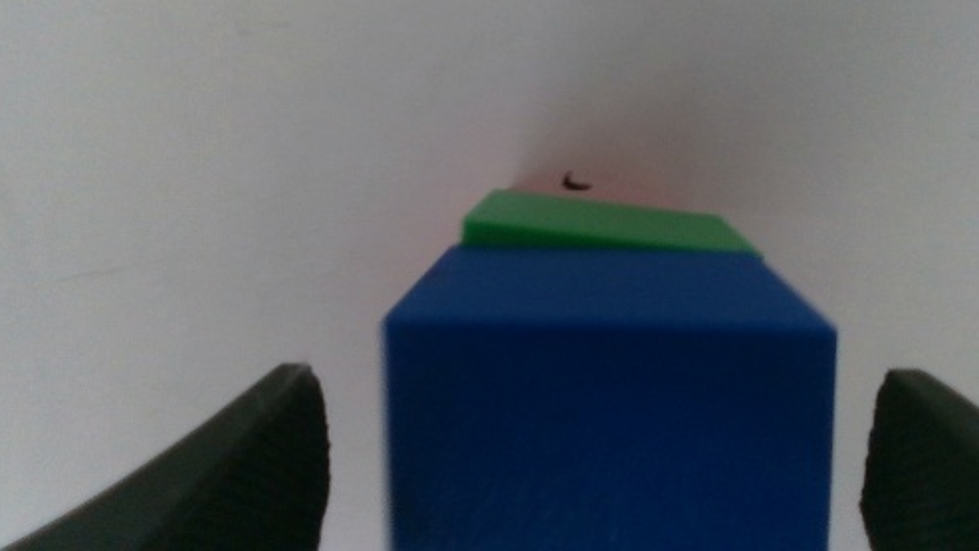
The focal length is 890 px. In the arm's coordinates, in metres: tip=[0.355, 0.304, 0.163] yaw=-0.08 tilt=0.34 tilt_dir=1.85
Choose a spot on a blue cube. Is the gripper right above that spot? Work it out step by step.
Blue cube: at (611, 415)
Where the gripper would land: (598, 425)
Error right in the picture ≈ 0.002 m
Error up in the picture ≈ 0.001 m
Picture right, in the arm's axes = (cos(yaw), sin(yaw)) = (cos(-0.08), sin(-0.08)) = (0.997, -0.080)
Picture up, in the arm's axes = (-sin(yaw), cos(yaw)) = (0.080, 0.997)
Move = error right * picture right + error up * picture up = 0.002 * (0.997, -0.080) + 0.001 * (0.080, 0.997) = (0.002, 0.001) m
Goal = tip + move = (0.355, 0.304) + (0.002, 0.001) = (0.357, 0.305) m
Distance to move = sqrt(0.002^2 + 0.001^2) = 0.002 m
Lined up (within 0.02 m)? 0.002 < 0.02, so yes
